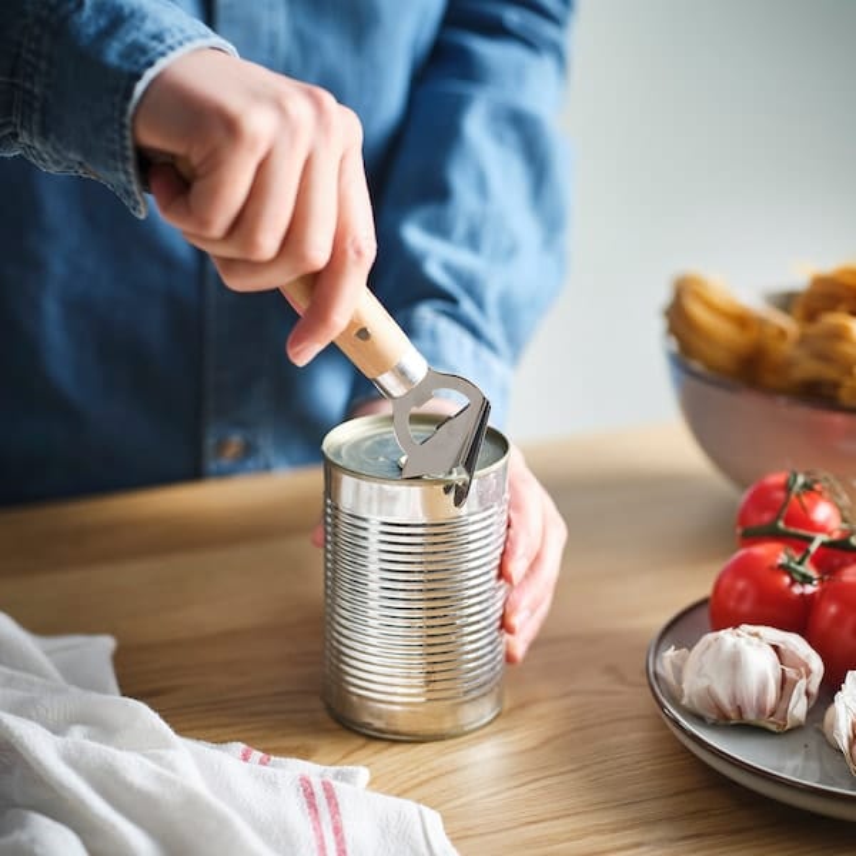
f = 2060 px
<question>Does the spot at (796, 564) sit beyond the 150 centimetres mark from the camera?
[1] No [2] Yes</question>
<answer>1</answer>
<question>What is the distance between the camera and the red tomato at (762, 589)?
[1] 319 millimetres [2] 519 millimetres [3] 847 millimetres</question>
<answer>3</answer>
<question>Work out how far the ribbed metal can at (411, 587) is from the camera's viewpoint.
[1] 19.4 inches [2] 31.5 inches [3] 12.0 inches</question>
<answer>2</answer>
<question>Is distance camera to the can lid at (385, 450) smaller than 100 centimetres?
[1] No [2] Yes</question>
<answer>2</answer>
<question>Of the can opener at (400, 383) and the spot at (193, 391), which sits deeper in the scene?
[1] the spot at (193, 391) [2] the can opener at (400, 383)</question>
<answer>1</answer>
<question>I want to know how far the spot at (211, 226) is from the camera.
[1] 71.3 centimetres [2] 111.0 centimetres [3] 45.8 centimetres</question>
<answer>1</answer>
